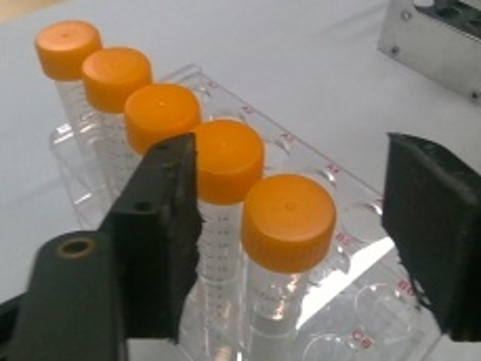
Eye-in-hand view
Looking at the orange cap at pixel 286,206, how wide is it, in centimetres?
About 2.0 centimetres across.
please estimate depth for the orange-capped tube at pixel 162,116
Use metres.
Maybe 0.121 metres.
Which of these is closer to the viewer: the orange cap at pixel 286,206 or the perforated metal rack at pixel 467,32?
The orange cap is the nearer one.
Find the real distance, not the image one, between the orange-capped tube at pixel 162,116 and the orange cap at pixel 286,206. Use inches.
Estimated: 1.7 inches.
